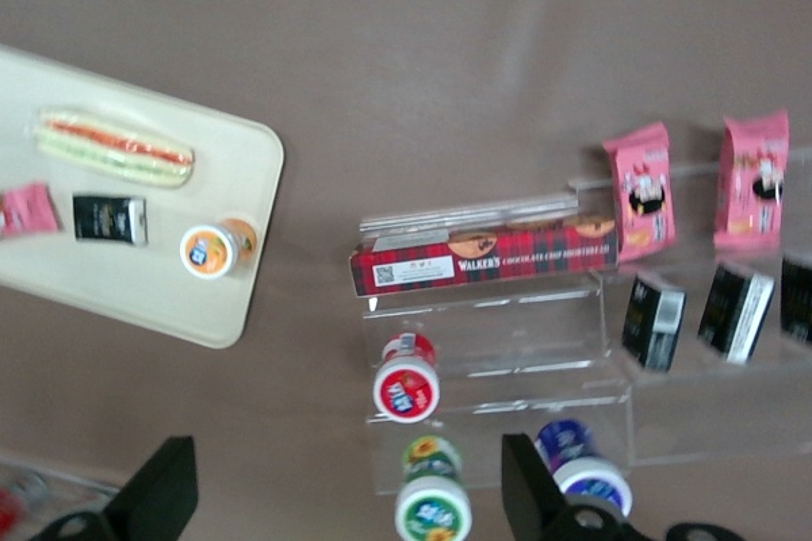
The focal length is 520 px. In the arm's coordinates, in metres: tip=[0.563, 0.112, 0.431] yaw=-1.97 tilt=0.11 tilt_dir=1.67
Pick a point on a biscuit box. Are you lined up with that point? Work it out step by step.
Biscuit box: at (426, 259)
Going straight down, the gripper lands at: (410, 255)
Gap right in the picture ≈ 0.015 m
Gap up in the picture ≈ -0.003 m
Picture right, in the arm's axes = (cos(yaw), sin(yaw)) = (cos(-1.97), sin(-1.97)) = (-0.389, -0.921)
Picture up, in the arm's axes = (-sin(yaw), cos(yaw)) = (0.921, -0.389)
Move = gap right × picture right + gap up × picture up = 0.015 × (-0.389, -0.921) + (-0.003) × (0.921, -0.389) = (-0.009, -0.013) m
Target = tip + move = (0.563, 0.112) + (-0.009, -0.013) = (0.554, 0.099) m
Length of the move = √((-0.009)² + (-0.013)²) = 0.016 m
Lined up (within 0.02 m)? 0.016 < 0.02, so yes
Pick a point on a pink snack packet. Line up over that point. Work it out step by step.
Pink snack packet: at (640, 154)
Going straight down, the gripper lands at: (410, 255)
Gap right in the picture ≈ 0.214 m
Gap up in the picture ≈ 0.087 m
Picture right, in the arm's axes = (cos(yaw), sin(yaw)) = (cos(-1.97), sin(-1.97)) = (-0.389, -0.921)
Picture up, in the arm's axes = (-sin(yaw), cos(yaw)) = (0.921, -0.389)
Move = gap right × picture right + gap up × picture up = 0.214 × (-0.389, -0.921) + 0.087 × (0.921, -0.389) = (-0.003, -0.231) m
Target = tip + move = (0.563, 0.112) + (-0.003, -0.231) = (0.560, -0.119) m
Length of the move = √((-0.003)² + (-0.231)²) = 0.231 m
Lined up before the move (within 0.02 m)? 0.231 ≥ 0.02, so no
